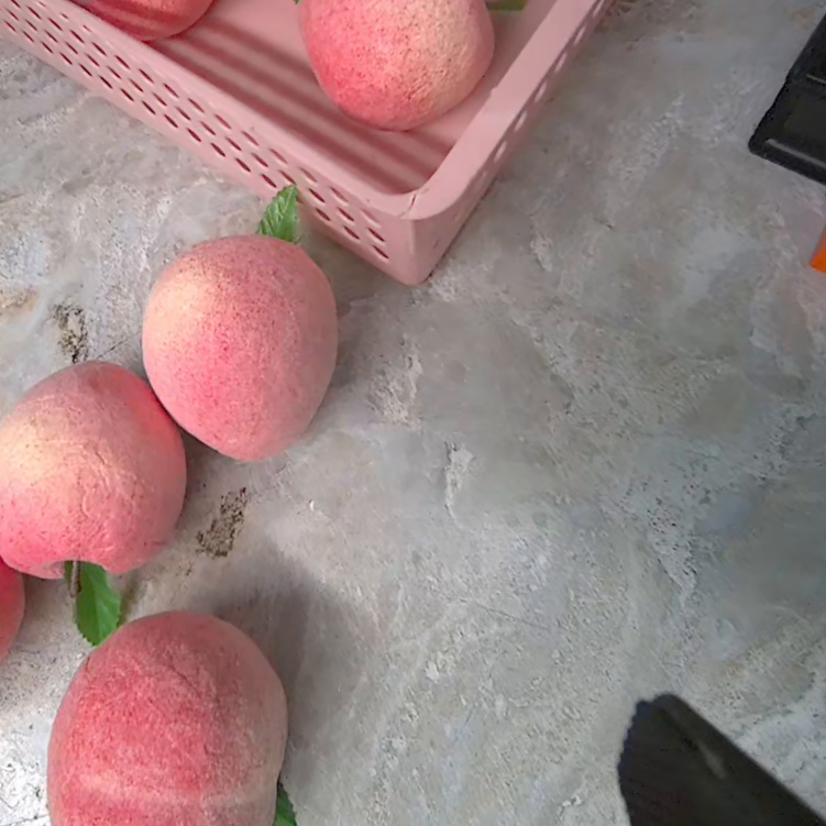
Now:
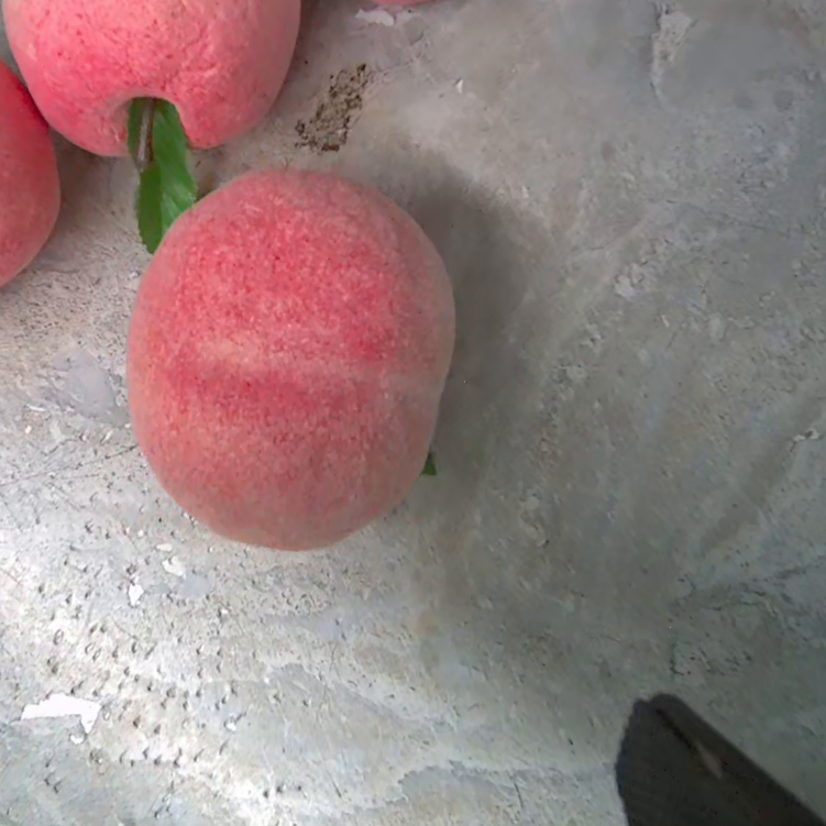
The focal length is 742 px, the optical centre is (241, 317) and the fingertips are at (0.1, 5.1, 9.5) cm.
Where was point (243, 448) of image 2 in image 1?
out of view
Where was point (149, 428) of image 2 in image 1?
out of view
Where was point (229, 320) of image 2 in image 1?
[99, 761]
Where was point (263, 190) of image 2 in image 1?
[129, 655]
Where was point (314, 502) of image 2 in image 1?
out of view
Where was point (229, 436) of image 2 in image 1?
out of view
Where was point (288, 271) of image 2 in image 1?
[137, 725]
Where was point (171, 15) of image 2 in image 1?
[78, 522]
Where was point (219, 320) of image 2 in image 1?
[93, 761]
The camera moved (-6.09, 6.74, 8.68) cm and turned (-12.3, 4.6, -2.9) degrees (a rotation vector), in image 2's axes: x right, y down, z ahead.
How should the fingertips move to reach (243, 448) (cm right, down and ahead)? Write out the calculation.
In image 1: out of view, so can't triangulate
Estimated depth ≈ 14.0 cm
Right of the camera ≈ 0.0 cm
Down from the camera ≈ 2.3 cm
Offset = (right, down, depth) − fingertips = (0.0, 2.3, 14.0) − (0.1, 5.1, 9.5) = (-0.1, -2.8, 4.5) cm
Between the fingers? no
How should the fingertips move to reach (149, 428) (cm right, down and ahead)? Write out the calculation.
In image 1: out of view, so can't triangulate
Estimated depth ≈ 15.2 cm
Right of the camera ≈ -1.9 cm
Down from the camera ≈ 2.1 cm
Offset = (right, down, depth) − fingertips = (-1.9, 2.1, 15.2) − (0.1, 5.1, 9.5) = (-2.0, -3.0, 5.7) cm
Between the fingers? no
